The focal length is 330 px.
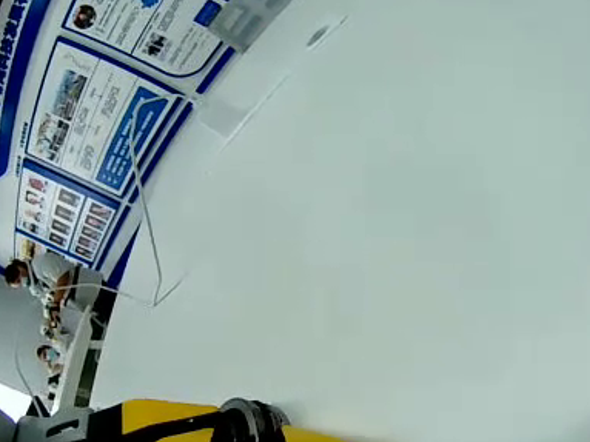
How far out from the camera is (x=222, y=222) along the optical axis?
30.6cm

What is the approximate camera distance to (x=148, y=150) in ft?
7.600

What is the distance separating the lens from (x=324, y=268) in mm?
156

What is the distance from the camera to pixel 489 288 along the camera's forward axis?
8.7 centimetres

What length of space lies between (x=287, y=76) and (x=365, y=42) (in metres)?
0.152

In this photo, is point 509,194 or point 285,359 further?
point 285,359

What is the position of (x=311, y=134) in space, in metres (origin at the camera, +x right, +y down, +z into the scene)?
(0.014, -0.066, 0.243)

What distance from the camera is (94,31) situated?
158.8 centimetres

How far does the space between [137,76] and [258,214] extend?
7.124 feet

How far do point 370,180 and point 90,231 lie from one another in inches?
132.07

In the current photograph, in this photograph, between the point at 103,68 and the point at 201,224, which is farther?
the point at 103,68

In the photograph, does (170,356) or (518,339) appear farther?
(170,356)

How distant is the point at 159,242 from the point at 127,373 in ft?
0.779

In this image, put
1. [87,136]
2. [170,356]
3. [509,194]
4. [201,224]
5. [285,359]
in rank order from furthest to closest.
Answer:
1. [87,136]
2. [201,224]
3. [170,356]
4. [285,359]
5. [509,194]

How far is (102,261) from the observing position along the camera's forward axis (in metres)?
3.112

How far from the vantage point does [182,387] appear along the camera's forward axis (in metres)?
0.209

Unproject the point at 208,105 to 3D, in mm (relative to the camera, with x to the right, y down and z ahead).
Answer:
(-111, -161, 417)

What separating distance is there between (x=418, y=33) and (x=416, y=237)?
0.162 metres

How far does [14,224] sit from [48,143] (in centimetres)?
131.6

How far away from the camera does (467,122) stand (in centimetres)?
12.5

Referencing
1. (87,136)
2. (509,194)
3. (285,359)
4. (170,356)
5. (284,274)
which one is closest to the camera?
(509,194)

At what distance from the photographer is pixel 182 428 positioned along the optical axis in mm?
113

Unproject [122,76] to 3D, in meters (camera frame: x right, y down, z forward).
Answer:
(-1.119, -1.053, 1.867)
